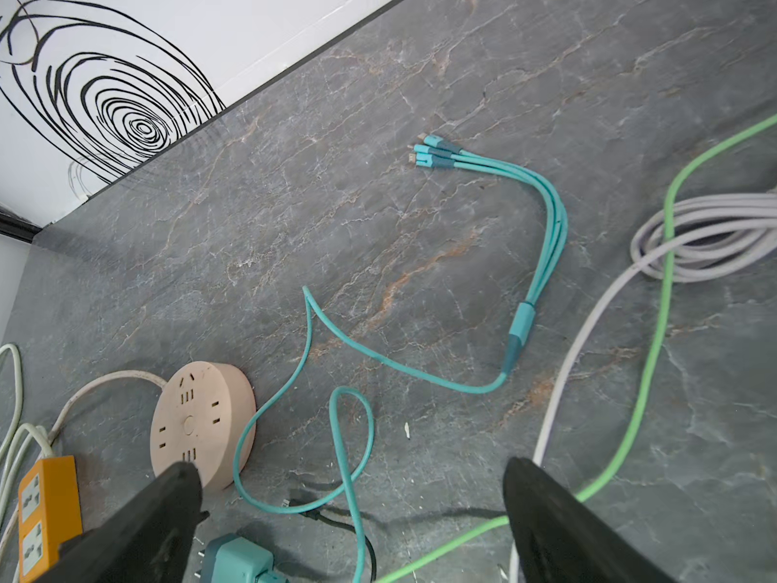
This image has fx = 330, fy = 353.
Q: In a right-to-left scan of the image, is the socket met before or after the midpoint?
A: after
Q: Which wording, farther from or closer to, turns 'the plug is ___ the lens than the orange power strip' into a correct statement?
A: closer to
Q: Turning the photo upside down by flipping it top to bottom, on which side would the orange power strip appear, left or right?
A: left
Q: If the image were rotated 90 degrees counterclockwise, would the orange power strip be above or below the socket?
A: below
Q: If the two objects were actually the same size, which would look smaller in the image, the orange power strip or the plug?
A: the orange power strip
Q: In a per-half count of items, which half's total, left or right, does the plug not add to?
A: right
